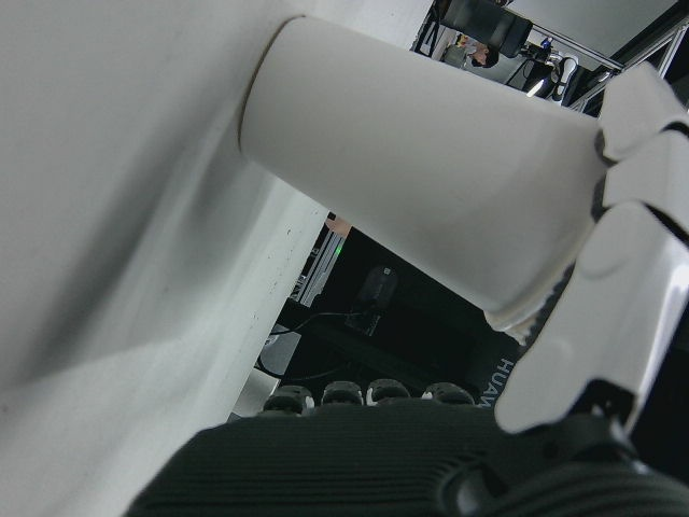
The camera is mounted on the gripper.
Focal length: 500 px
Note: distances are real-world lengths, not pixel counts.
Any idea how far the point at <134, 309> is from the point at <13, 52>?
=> 3.7 in.
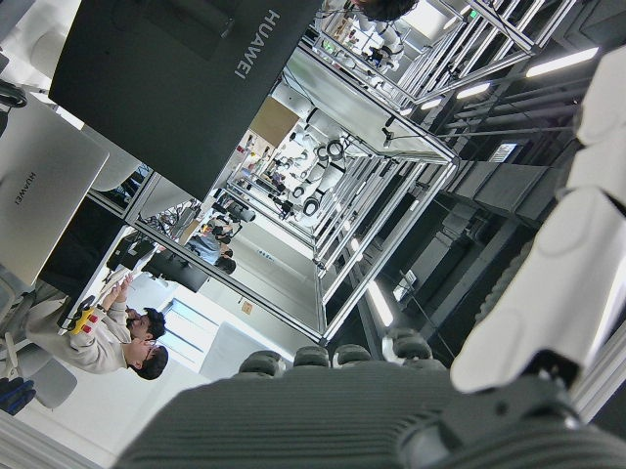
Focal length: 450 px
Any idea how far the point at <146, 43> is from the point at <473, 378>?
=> 27.9 in.
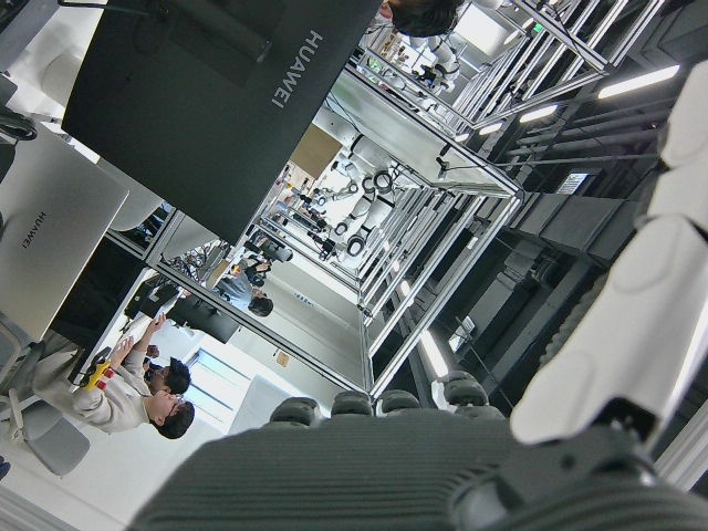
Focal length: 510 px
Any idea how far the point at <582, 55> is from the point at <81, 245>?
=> 84.1 in.
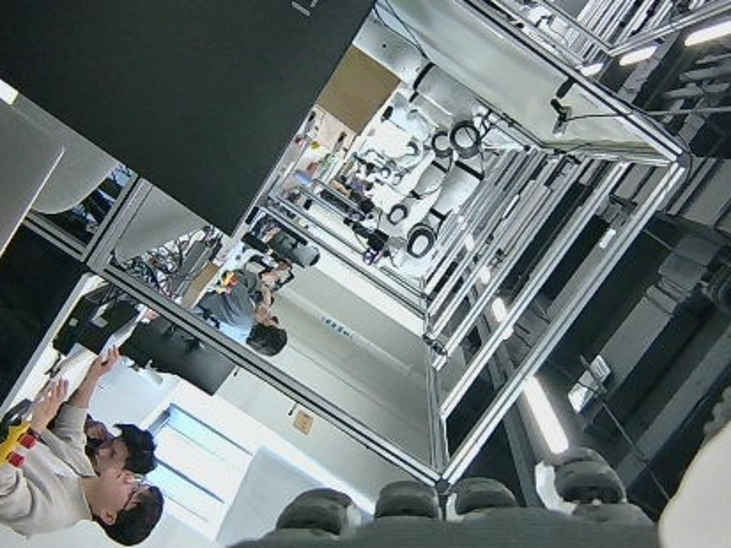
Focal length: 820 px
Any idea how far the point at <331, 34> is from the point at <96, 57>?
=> 8.7 in.
